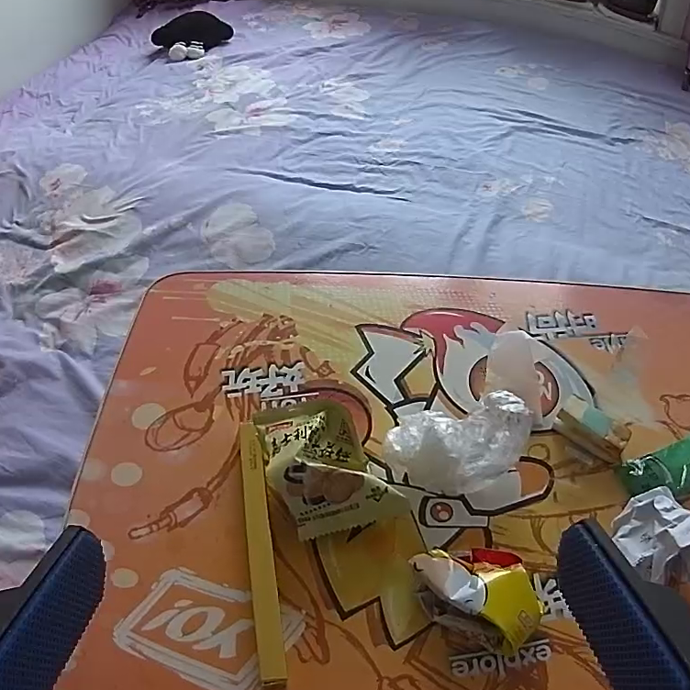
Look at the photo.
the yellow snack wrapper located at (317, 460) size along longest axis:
8.0 centimeters
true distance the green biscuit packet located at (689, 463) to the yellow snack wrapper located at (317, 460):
23.9 centimeters
